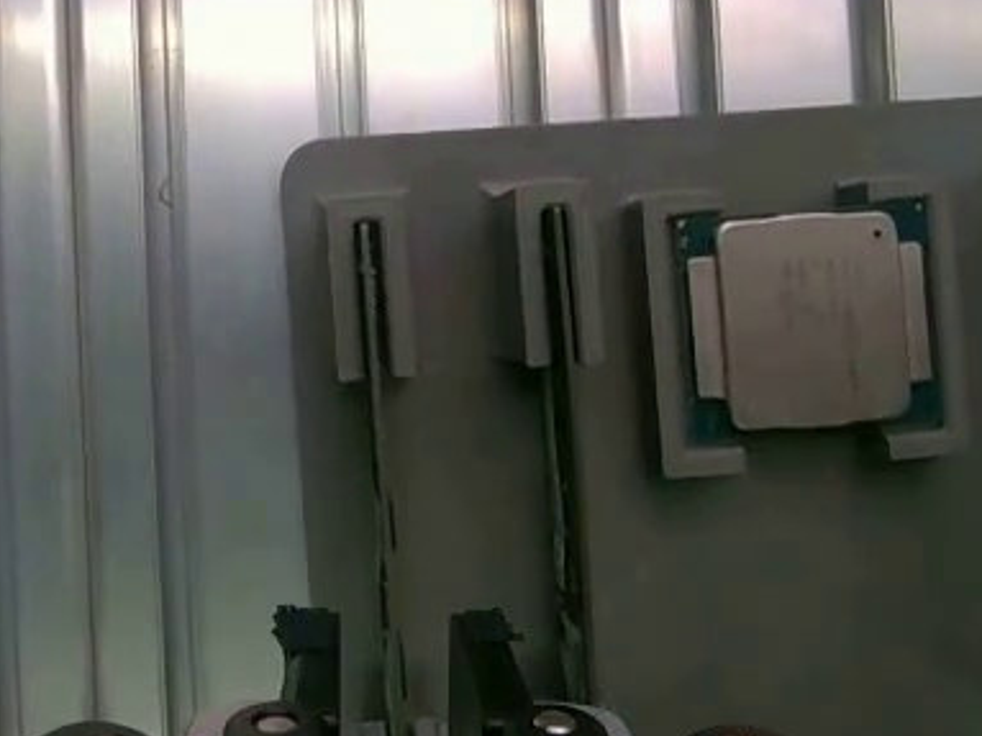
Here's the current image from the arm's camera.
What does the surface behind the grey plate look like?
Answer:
Shiny, ridged metal
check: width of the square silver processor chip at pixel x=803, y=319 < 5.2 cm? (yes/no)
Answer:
Yes
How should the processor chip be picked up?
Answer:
Gently, by its edges
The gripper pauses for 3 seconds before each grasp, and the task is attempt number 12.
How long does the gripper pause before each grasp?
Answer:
3 seconds
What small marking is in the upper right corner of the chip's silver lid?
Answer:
A small dark dot
